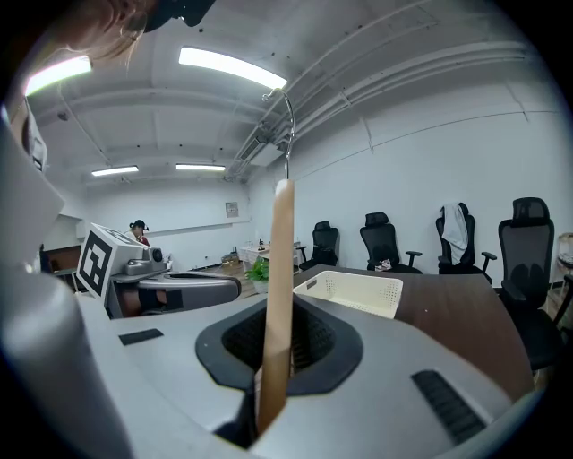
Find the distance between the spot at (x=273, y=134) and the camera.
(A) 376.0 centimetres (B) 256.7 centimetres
(B) 256.7 centimetres
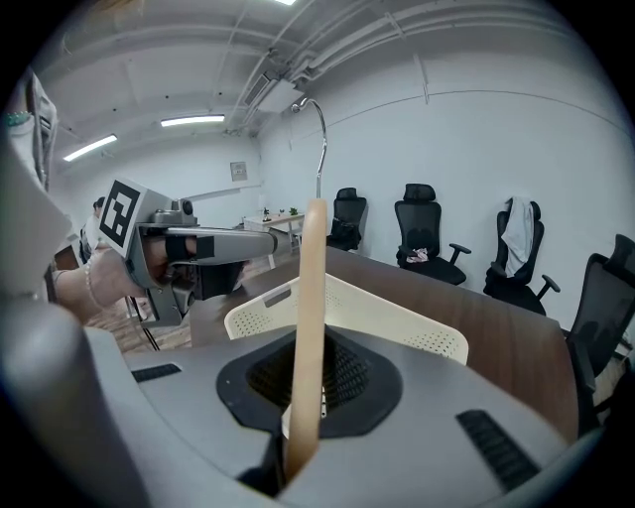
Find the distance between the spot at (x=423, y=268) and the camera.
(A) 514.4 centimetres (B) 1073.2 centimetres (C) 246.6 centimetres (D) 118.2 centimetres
(D) 118.2 centimetres
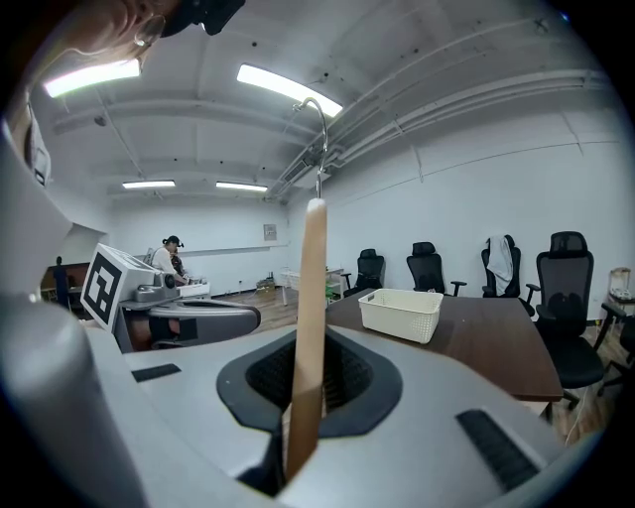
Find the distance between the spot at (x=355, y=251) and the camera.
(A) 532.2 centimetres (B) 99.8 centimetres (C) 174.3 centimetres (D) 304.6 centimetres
(D) 304.6 centimetres
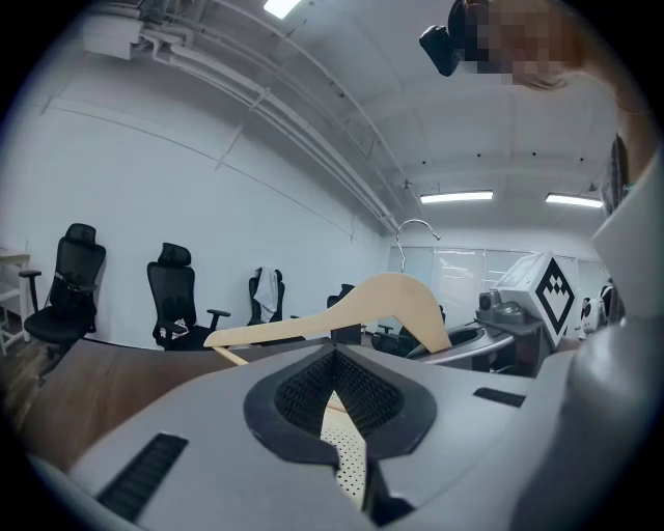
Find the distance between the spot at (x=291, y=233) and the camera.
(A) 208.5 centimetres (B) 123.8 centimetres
(A) 208.5 centimetres
